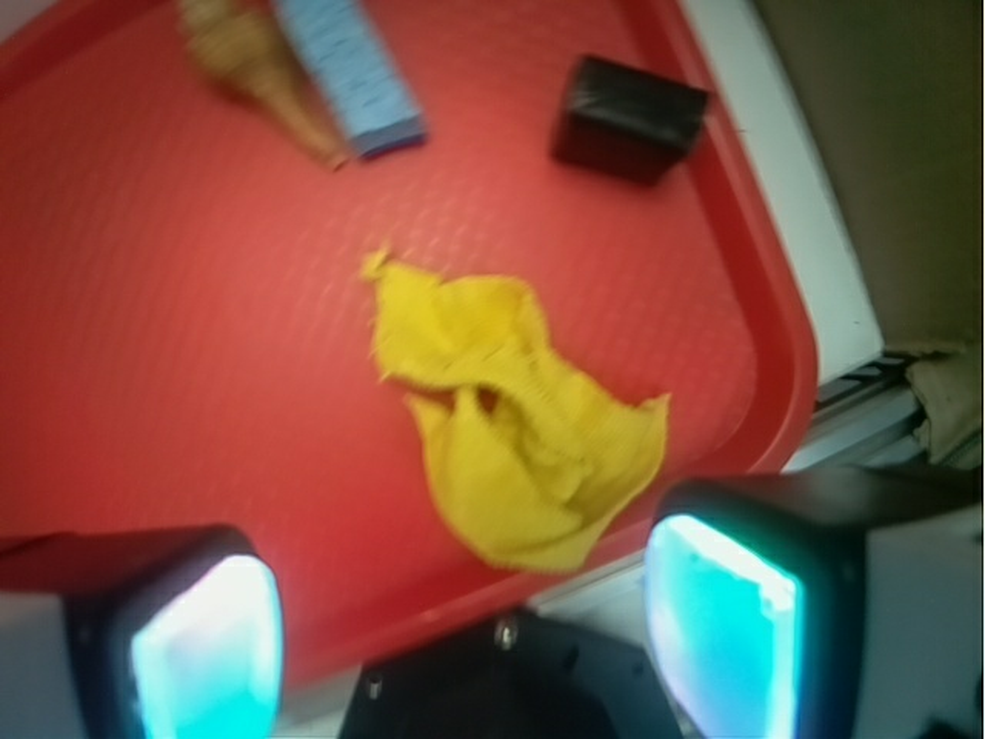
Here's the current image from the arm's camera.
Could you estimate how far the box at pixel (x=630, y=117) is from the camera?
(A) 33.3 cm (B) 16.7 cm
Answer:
(B)
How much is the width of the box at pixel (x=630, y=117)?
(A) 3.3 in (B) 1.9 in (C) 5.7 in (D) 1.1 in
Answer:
(B)
